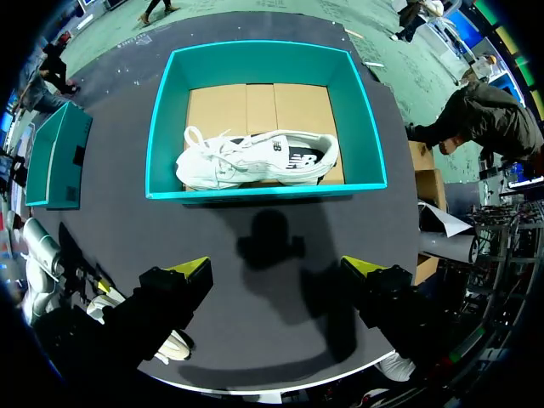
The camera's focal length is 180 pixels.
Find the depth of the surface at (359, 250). 0.381 m.
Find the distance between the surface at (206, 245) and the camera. 0.342 m.
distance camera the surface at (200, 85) 0.354 m.
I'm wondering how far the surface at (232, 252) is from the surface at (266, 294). 0.118 m.
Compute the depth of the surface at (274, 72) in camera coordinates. 0.347 m.
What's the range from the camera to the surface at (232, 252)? 0.347 m.
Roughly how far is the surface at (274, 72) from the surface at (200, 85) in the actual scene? 0.182 m.
